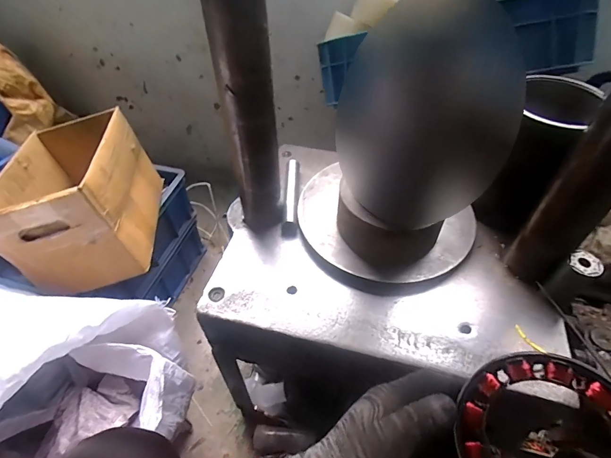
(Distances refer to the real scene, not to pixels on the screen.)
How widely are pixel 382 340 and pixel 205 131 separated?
996 millimetres

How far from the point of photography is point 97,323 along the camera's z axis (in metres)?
0.517

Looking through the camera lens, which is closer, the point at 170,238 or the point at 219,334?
the point at 219,334

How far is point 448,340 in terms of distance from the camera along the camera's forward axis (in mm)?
446

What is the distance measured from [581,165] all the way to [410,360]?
27.8cm

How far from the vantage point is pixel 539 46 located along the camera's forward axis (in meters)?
0.564

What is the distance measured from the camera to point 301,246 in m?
0.551

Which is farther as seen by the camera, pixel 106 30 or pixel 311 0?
pixel 106 30

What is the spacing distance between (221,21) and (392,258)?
1.144 ft

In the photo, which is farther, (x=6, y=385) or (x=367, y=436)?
(x=6, y=385)

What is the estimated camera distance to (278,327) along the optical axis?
1.510 ft

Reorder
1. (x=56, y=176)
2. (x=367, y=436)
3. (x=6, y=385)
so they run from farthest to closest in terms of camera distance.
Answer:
(x=56, y=176), (x=6, y=385), (x=367, y=436)

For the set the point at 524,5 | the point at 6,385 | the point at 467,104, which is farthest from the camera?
the point at 524,5

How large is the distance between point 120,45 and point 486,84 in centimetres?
108.7

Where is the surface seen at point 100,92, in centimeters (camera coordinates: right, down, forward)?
(-68.5, -45.6, 122.0)

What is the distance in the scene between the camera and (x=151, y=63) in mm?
1101

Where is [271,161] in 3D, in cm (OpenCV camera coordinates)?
(-4.7, -9.4, 50.3)

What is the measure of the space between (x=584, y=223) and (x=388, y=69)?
0.930ft

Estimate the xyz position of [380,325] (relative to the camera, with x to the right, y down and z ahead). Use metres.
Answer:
(0.093, 0.120, 0.455)

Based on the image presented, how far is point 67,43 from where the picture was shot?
43.71 inches

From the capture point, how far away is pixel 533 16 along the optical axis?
543mm

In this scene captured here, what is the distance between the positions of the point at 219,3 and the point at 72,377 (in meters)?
0.594

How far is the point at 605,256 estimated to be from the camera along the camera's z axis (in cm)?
57.7
